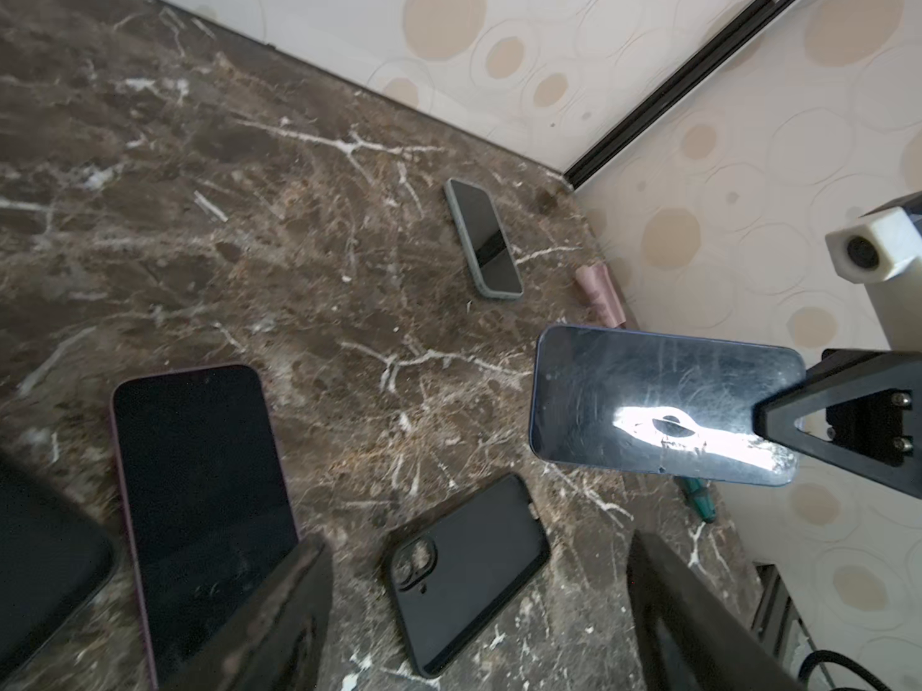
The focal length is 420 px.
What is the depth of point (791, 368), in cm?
22.7
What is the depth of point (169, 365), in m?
0.24
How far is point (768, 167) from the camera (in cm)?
64.8
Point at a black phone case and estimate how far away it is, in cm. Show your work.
Pixel: (488, 544)
Edges: (422, 528), (501, 608)
Size in pixels = sqrt((501 - 422)**2 + (608 - 528)**2) = 112 px
Real size ~ 8.5 cm
Distance from the camera = focal length * real size / size in pixels = 420 * 8.5 / 112 = 31.9 cm
